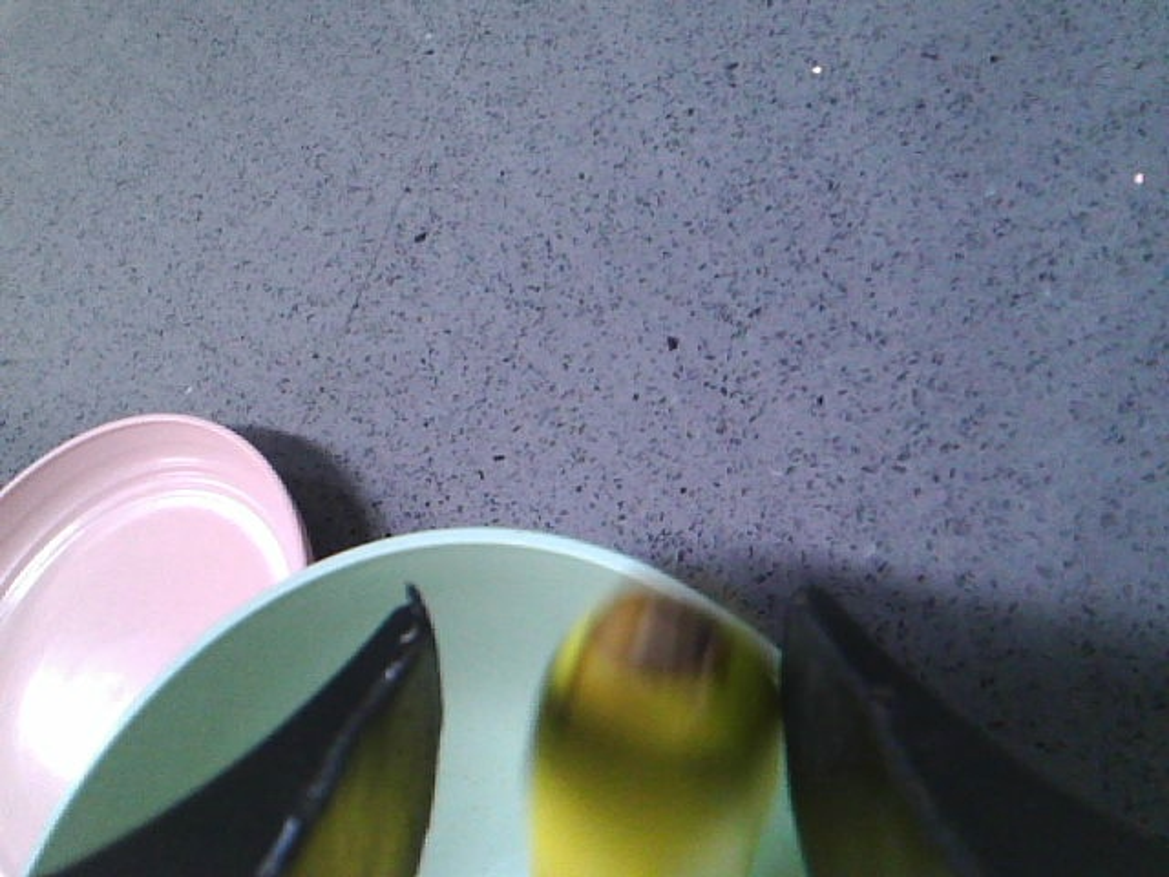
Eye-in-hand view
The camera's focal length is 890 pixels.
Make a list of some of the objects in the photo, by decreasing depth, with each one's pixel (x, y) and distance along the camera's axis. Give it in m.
pink plate: [128, 541]; 0.349 m
light green plate: [501, 603]; 0.200 m

